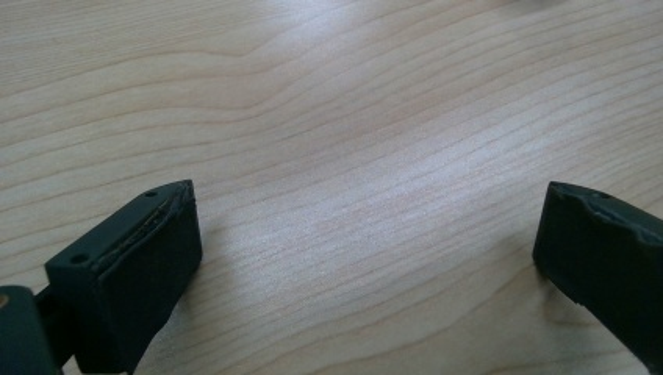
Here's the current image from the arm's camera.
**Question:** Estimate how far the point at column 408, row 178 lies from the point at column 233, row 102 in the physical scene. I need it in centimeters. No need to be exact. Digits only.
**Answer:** 6

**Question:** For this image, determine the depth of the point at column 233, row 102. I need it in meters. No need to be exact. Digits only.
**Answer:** 0.12

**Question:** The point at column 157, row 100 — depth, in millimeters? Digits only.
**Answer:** 118

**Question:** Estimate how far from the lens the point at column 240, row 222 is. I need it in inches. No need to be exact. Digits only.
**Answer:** 4

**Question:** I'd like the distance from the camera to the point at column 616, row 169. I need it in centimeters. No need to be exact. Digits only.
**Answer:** 11

